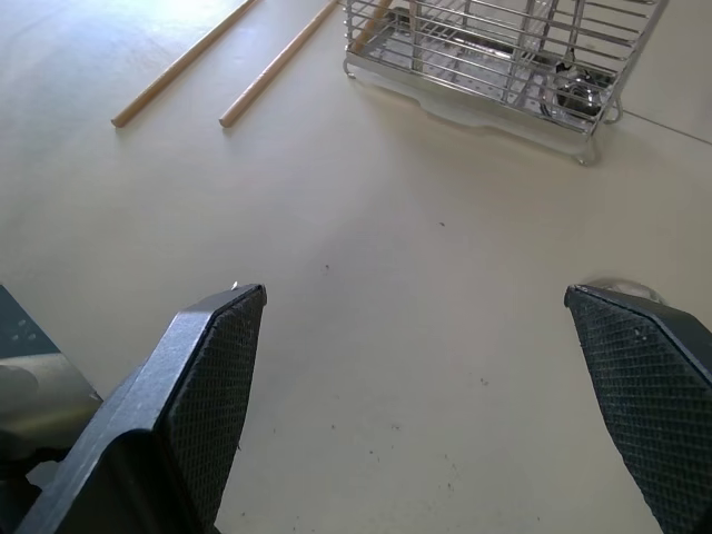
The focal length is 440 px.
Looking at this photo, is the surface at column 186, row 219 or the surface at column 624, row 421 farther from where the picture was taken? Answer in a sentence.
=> The surface at column 186, row 219 is deeper.
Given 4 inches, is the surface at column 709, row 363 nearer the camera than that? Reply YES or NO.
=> YES.
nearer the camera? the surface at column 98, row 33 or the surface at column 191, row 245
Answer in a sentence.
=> The surface at column 191, row 245 is in front.
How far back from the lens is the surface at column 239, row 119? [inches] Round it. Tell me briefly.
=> Somewhere near 14 inches.
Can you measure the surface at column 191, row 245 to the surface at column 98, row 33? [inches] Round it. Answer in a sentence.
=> I get 12 inches.
